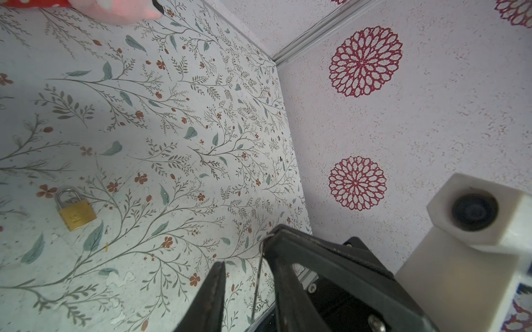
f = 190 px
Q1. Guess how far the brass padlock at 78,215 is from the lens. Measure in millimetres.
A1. Around 204 mm.

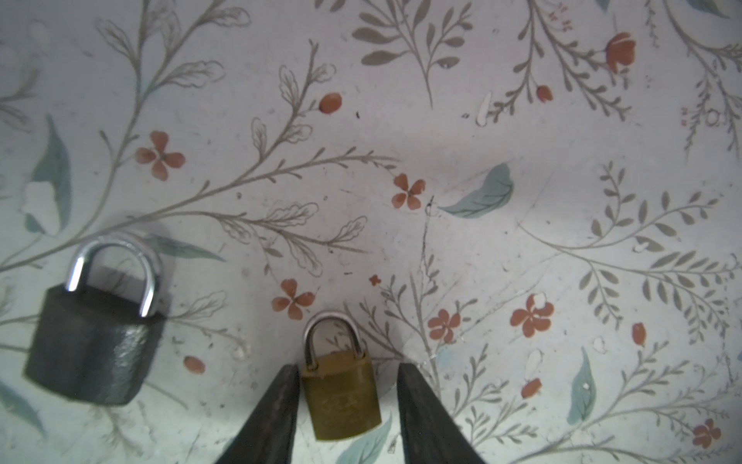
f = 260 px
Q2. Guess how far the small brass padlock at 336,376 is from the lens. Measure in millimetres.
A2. Around 89 mm.

